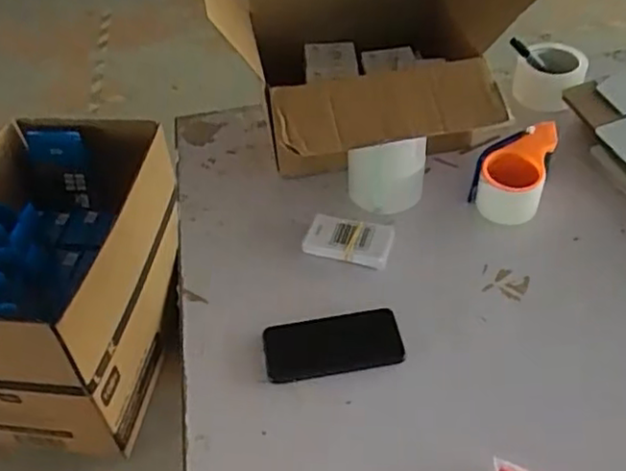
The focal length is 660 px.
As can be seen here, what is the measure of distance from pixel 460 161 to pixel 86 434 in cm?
101.2

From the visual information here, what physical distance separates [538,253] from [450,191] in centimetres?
16.4

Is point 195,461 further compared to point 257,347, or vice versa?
point 257,347

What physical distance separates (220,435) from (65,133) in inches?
47.01

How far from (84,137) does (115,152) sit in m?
0.11

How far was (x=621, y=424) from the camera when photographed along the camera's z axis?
726 mm

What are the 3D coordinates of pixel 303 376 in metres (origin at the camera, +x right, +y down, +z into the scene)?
(-0.010, 0.161, 0.747)

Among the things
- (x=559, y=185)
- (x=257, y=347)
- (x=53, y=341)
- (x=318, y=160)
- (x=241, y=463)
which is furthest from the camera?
(x=53, y=341)

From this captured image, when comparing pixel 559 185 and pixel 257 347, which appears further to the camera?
pixel 559 185

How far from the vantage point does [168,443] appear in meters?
1.53

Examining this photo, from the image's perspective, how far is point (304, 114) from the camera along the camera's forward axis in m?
0.91

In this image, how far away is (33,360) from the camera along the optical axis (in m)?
1.24

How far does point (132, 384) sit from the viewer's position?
150.7 cm

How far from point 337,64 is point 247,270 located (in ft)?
1.47

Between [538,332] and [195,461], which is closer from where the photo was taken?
[195,461]

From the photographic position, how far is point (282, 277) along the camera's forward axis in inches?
33.48

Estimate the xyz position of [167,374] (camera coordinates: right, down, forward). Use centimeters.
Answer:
(-35.6, 33.9, 159.3)

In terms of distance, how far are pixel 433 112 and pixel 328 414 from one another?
412mm

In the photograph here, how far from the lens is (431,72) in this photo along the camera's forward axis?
0.88 metres

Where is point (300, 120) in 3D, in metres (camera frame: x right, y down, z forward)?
(-0.017, -0.160, 0.919)

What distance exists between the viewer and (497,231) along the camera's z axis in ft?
3.02

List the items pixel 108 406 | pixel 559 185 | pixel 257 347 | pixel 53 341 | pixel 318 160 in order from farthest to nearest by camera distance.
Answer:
pixel 108 406
pixel 53 341
pixel 559 185
pixel 318 160
pixel 257 347

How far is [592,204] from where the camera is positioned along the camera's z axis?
94.0 cm
